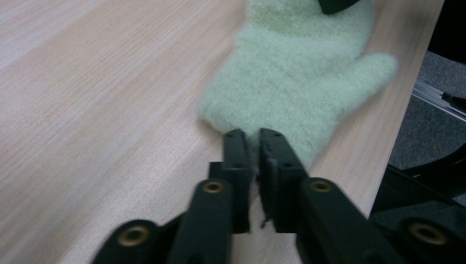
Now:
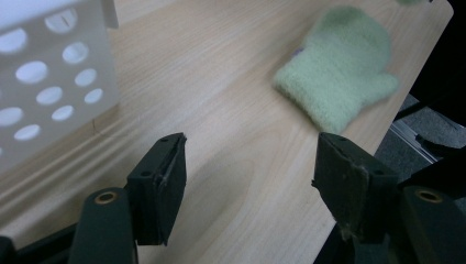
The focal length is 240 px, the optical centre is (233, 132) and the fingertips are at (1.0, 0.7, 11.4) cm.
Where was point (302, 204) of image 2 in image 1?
out of view
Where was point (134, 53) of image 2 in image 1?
out of view
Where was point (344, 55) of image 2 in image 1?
[293, 48]
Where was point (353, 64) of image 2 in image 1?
[310, 59]
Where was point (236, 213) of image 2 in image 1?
out of view
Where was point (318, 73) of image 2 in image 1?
[253, 92]
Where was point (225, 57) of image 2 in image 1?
[134, 96]
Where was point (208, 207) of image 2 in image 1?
out of view
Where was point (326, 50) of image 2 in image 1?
[264, 47]
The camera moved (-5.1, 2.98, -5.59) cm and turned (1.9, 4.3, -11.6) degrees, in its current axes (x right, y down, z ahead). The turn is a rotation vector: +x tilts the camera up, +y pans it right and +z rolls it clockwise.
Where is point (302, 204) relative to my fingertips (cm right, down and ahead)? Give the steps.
In image 1: out of view, so can't triangulate
Depth by eye ≈ 14.3 cm
Right of the camera = (x - centre x) * depth / focal length = (302 - 233) * 14.3 / 240 = 4.1 cm
Down from the camera = (y - centre y) * depth / focal length = (204 - 132) * 14.3 / 240 = 4.3 cm
From the fingertips = (right, down, depth) - fingertips = (4.1, 4.3, 14.3) - (1.0, 0.7, 11.4) = (3.1, 3.6, 2.9) cm
Between the fingers? no
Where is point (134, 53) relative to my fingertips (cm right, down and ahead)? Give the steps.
In image 1: out of view, so can't triangulate
Depth by eye ≈ 15.6 cm
Right of the camera = (x - centre x) * depth / focal length = (134 - 233) * 15.6 / 240 = -6.4 cm
Down from the camera = (y - centre y) * depth / focal length = (53 - 132) * 15.6 / 240 = -5.1 cm
From the fingertips = (right, down, depth) - fingertips = (-6.4, -5.1, 15.6) - (1.0, 0.7, 11.4) = (-7.4, -5.8, 4.2) cm
Between the fingers? no
